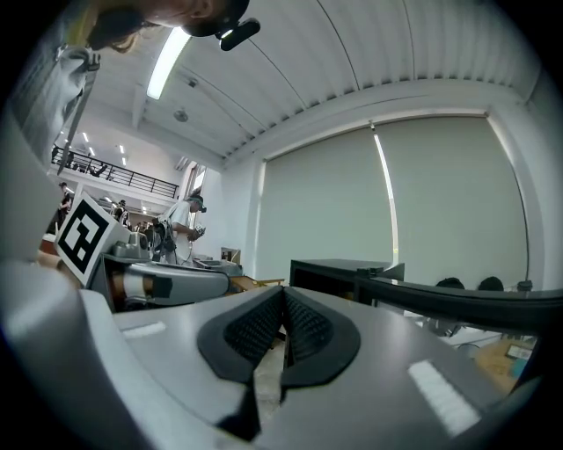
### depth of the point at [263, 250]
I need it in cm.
~191.3 cm.

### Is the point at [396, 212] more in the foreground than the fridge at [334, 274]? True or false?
False.

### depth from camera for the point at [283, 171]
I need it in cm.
~192.7 cm.

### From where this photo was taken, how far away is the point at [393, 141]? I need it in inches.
~42.2 in.

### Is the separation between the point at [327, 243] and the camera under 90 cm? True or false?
False.

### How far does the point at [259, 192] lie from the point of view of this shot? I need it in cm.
~213.4 cm.

